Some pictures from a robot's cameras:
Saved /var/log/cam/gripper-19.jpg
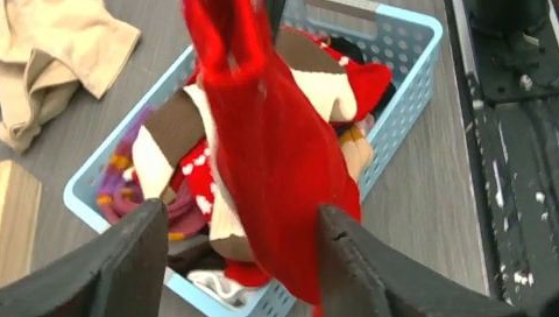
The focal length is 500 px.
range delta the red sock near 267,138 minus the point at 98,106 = -0.469m
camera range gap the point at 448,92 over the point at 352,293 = 0.379m
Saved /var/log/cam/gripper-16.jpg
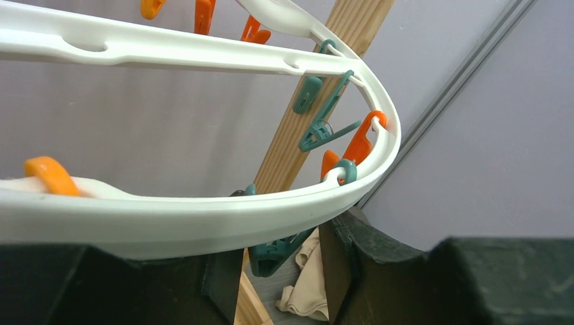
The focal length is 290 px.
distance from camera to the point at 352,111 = 0.620m
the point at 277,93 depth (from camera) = 0.510m
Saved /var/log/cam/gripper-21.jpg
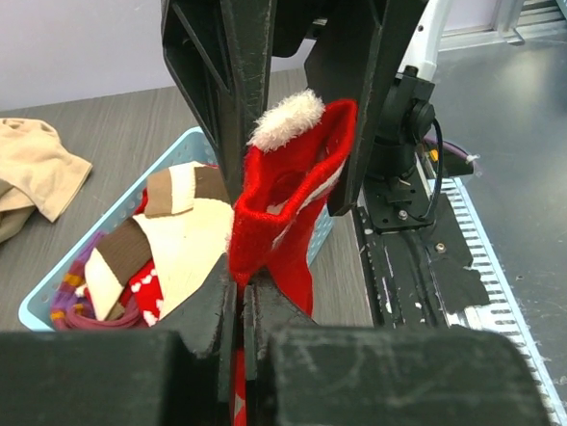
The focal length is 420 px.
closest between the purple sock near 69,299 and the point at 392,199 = the purple sock near 69,299
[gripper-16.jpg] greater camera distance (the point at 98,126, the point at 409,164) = the point at 409,164
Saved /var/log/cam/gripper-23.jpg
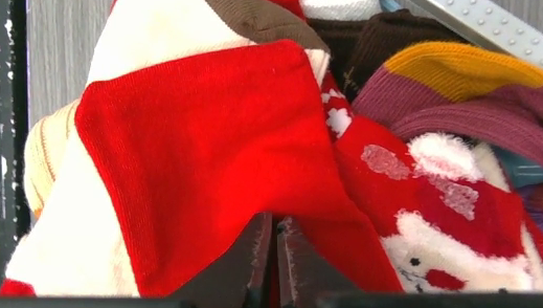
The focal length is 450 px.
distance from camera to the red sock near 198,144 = 0.149m
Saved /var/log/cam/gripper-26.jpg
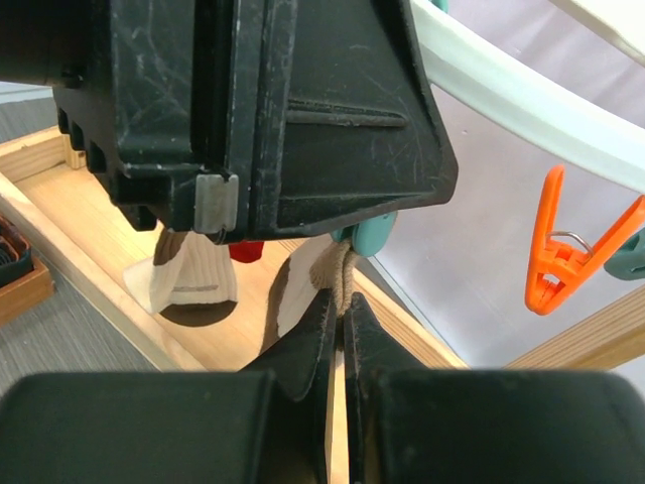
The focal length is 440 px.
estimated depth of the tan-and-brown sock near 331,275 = 0.137m
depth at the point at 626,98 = 0.380m
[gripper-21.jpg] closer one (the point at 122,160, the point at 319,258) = the point at 319,258
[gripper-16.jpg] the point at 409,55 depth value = 0.587m
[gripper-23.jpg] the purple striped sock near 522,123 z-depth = 0.159m
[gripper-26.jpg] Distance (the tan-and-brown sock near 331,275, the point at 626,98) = 0.393m
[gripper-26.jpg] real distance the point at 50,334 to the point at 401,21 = 0.472m
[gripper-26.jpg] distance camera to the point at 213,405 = 0.033m
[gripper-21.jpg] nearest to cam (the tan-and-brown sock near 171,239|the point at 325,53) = the point at 325,53
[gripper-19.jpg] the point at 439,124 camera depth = 0.465m
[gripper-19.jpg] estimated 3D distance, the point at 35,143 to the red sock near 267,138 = 0.546m
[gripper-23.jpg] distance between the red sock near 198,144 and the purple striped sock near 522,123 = 0.114m
